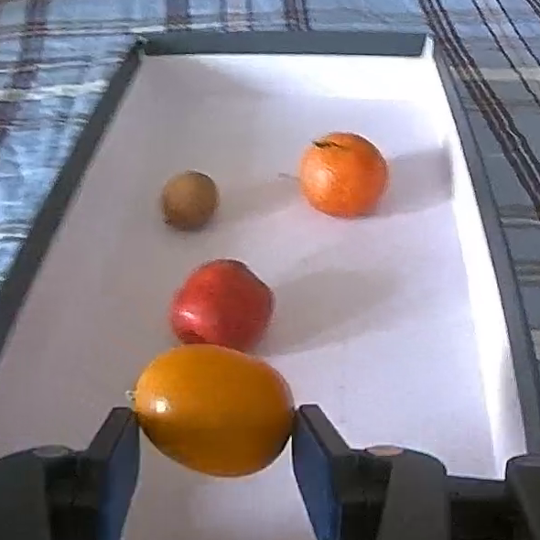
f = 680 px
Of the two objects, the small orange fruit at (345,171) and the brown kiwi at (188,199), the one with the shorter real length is the brown kiwi.
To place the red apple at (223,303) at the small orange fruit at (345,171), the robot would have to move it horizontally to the right in the image.
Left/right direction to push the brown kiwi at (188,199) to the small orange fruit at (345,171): right.
